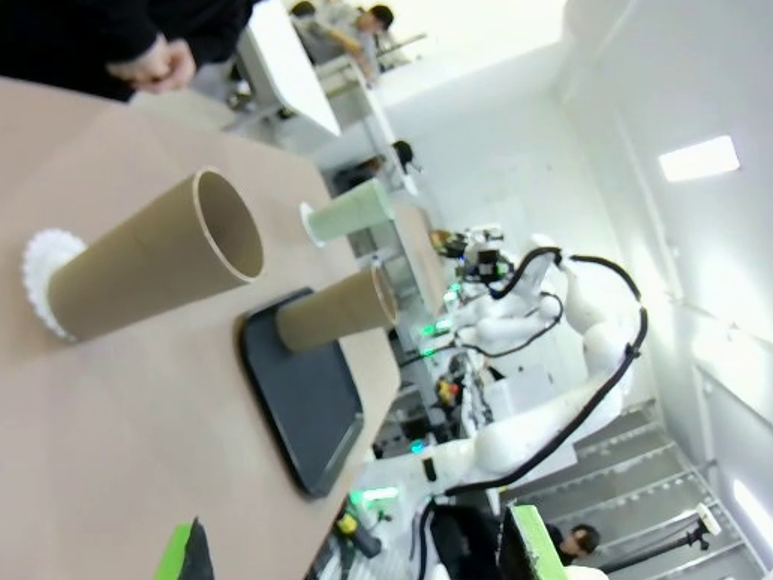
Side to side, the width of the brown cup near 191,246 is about 7 centimetres.
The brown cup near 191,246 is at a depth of 33 centimetres.
